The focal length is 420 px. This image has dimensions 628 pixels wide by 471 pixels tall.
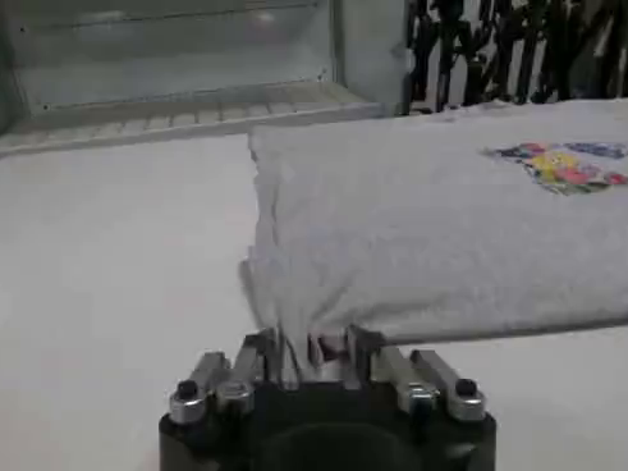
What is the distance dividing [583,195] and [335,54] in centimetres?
102.9

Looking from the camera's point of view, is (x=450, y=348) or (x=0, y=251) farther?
(x=0, y=251)

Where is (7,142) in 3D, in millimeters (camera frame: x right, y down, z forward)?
(-700, -212, 914)

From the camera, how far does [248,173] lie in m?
0.478

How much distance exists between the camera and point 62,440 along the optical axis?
185 millimetres

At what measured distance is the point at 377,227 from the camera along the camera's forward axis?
34.6 centimetres

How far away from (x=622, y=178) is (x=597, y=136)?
0.138 metres

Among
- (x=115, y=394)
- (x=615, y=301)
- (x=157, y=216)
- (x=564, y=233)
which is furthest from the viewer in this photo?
(x=157, y=216)

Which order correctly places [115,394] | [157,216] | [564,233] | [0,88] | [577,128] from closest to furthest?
[115,394]
[564,233]
[157,216]
[577,128]
[0,88]

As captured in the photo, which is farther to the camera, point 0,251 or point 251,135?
point 251,135

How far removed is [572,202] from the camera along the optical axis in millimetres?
369

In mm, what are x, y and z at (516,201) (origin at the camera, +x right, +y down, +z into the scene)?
(173, -29, 374)

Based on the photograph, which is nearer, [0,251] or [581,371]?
[581,371]

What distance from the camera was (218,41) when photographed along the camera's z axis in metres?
1.189

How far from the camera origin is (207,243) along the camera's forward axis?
342mm

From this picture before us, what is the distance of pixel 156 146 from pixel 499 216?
1.501 ft

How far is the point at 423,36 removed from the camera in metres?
1.181

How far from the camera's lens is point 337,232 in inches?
13.41

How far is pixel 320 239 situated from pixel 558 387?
0.181 meters

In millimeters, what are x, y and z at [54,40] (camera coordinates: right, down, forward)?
(-698, -525, 1090)

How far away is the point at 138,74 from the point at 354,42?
61.0 cm

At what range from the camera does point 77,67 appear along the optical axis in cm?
112.9

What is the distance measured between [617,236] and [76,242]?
424 mm
